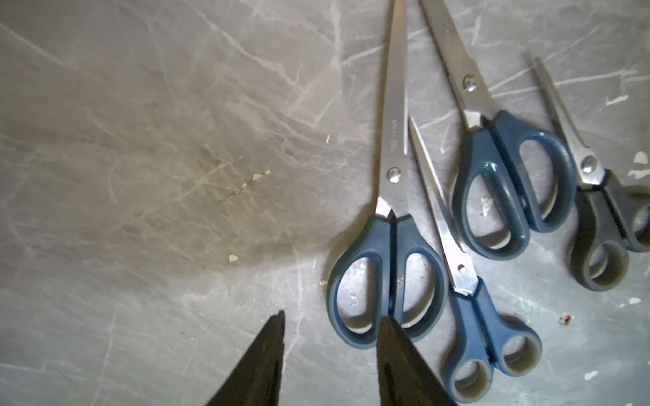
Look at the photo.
Looking at the point at (543, 305) and the point at (277, 205), what sits nearer the lens is the point at (277, 205).
Looking at the point at (494, 324) and the point at (478, 143), the one further back is the point at (494, 324).
The Euclidean distance from the point at (478, 143) to the point at (312, 339) measures 132 millimetres.
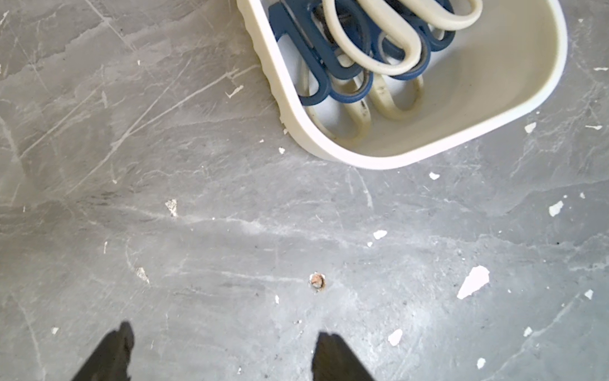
Looking at the point at (29, 62) and the point at (601, 334), the one further back is the point at (601, 334).
The Euclidean distance from the point at (601, 334) to the point at (448, 351) measures 102 millimetres.
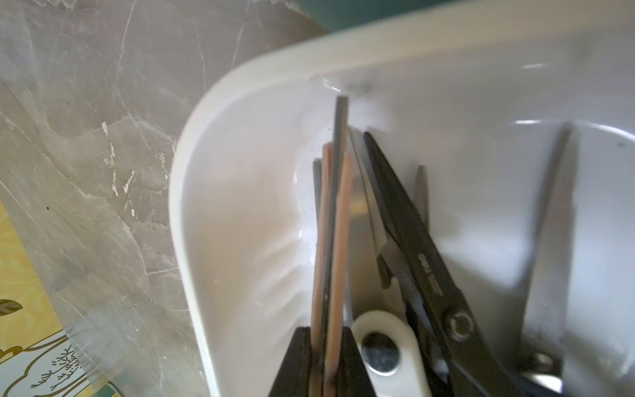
Looking at the point at (599, 75) and the point at (164, 108), the one further back is the point at (164, 108).
The Euclidean distance from the point at (433, 270) to the point at (470, 142) measures 48 millimetres.
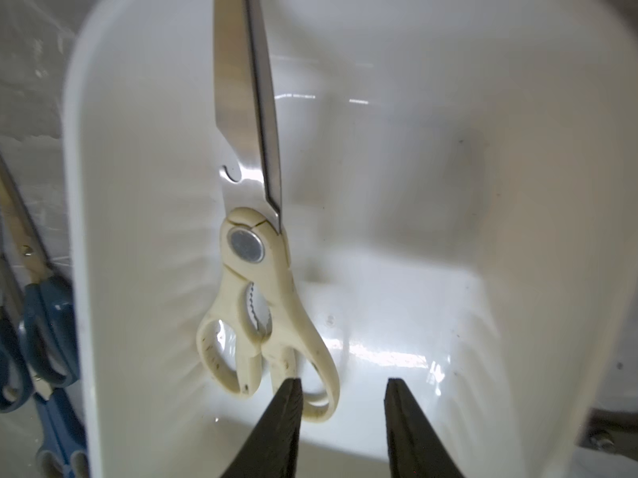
Looking at the point at (390, 268) and the point at (49, 396), the one further back is the point at (49, 396).
The Euclidean distance from the point at (621, 351) to the point at (627, 443) measures 45 millimetres.
